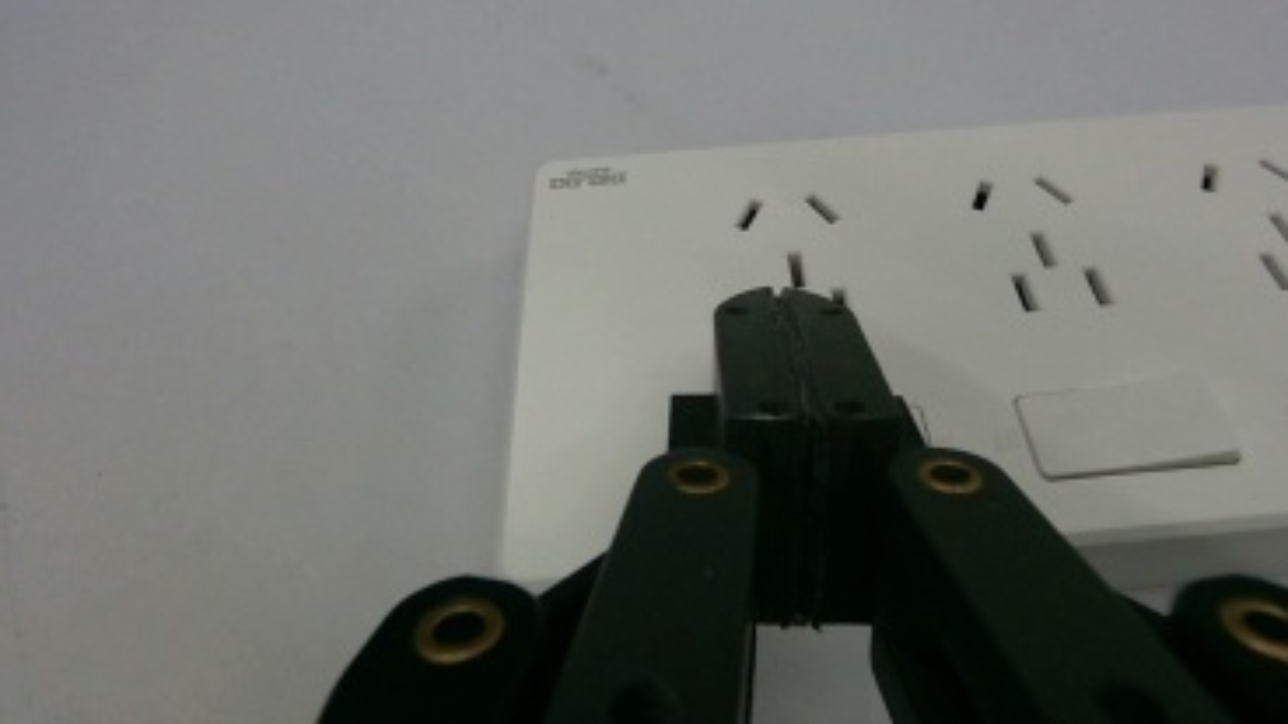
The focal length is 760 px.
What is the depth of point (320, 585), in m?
0.127
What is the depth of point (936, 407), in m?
0.116
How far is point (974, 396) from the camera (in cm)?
11.6
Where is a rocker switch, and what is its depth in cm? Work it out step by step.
Location: (1125, 424)
Edges: (1031, 441), (1225, 417)
Size in the image = sqrt((1225 - 1031)**2 + (441 - 417)**2) = 195 px
Real size ~ 2.9 cm
Distance from the camera = focal length * real size / size in the image = 760 * 2.9 / 195 = 11.3 cm
